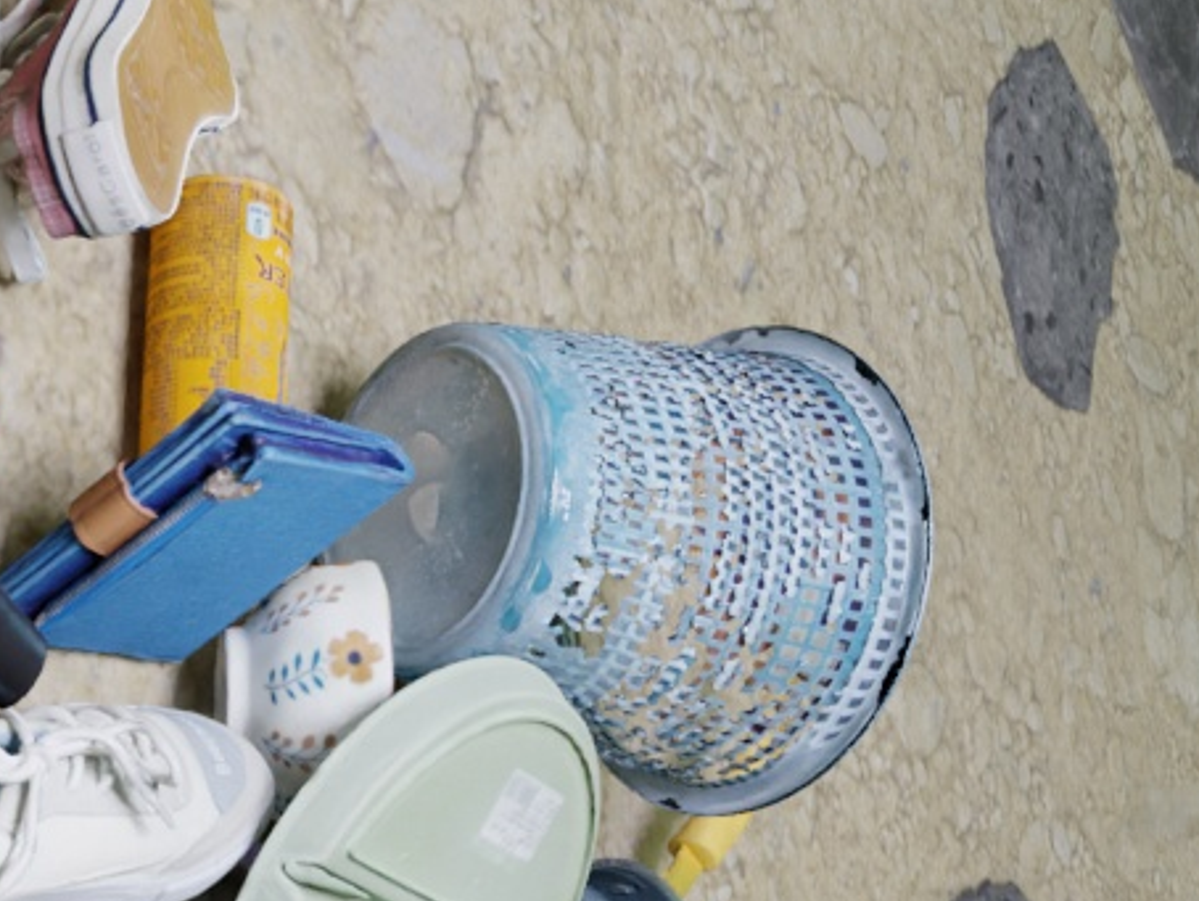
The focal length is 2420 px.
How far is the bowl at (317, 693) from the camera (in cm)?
96.0
